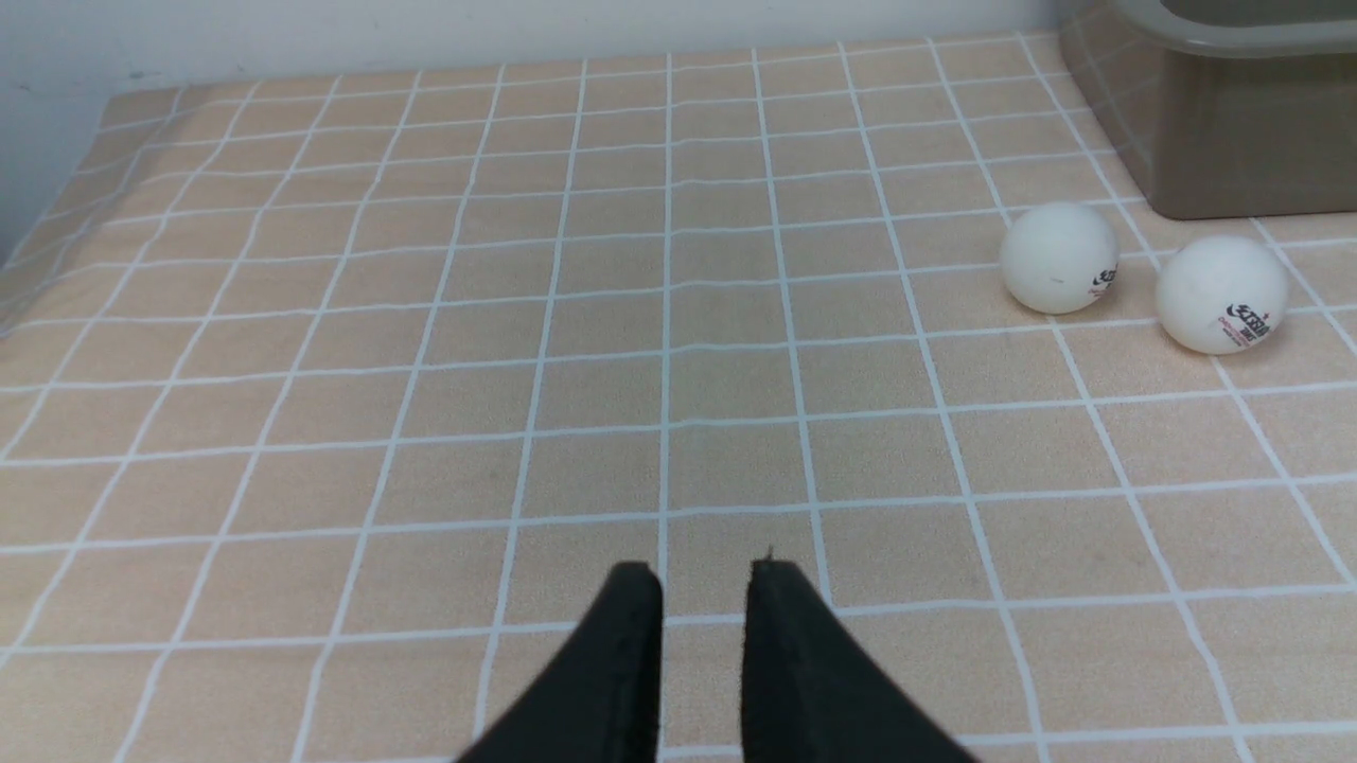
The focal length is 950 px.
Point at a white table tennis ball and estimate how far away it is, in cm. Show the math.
Position in the image: (1057, 252)
Edge pixels: (1059, 202), (1059, 313)
Size in the image = 313 - 202 = 111 px
True size ≈ 3.9 cm
Distance = focal length × true size / size in the image = 950 × 3.9 / 111 = 33.4 cm
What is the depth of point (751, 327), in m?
0.368
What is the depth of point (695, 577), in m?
0.285
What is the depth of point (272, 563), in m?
0.300
